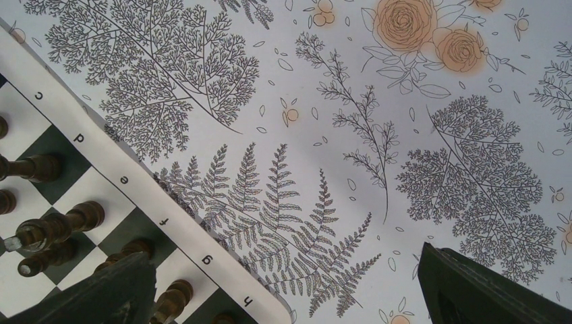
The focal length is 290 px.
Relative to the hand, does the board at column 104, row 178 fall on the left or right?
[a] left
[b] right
a

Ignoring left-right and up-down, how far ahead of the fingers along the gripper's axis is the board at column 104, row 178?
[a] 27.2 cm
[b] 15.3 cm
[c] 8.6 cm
c

